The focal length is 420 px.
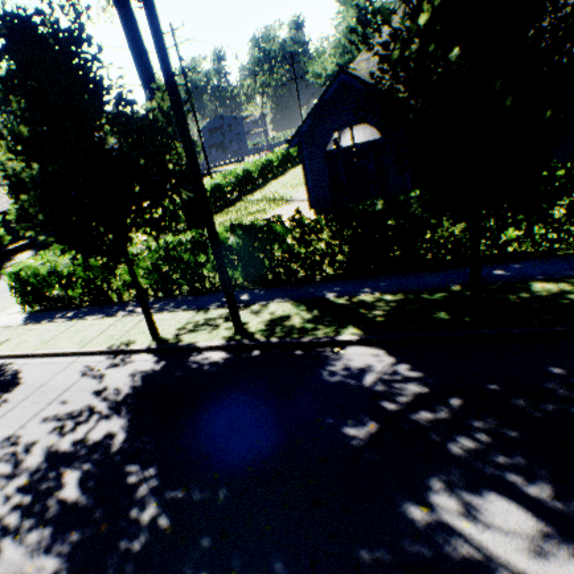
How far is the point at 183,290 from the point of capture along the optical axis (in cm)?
1343

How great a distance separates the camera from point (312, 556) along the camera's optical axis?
409 centimetres

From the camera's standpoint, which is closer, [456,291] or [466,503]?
[466,503]

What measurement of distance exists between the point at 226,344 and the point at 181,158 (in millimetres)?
4275

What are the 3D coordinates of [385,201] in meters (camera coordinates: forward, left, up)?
(11.21, -2.38, 2.06)

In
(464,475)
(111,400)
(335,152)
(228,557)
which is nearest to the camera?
(228,557)

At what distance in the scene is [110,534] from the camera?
471cm

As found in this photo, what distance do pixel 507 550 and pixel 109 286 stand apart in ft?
40.4

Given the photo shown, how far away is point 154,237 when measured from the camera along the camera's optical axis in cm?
952

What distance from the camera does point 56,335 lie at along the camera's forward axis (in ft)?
39.0

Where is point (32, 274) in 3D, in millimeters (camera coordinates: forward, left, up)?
(14195, 9042, 442)

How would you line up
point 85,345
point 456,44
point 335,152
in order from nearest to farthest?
point 456,44, point 85,345, point 335,152

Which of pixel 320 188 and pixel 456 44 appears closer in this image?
pixel 456 44

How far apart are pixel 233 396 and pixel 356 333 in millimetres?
2677

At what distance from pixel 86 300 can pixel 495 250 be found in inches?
488

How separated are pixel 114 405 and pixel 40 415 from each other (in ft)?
5.46

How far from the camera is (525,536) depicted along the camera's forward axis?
4.01m

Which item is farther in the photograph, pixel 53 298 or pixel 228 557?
pixel 53 298

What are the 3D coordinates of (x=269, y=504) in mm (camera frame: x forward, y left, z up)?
(4797, 219, -2599)

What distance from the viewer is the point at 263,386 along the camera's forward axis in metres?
7.30

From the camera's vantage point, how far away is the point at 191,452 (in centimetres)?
593

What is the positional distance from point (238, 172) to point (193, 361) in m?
27.8

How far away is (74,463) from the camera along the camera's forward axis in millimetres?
6154
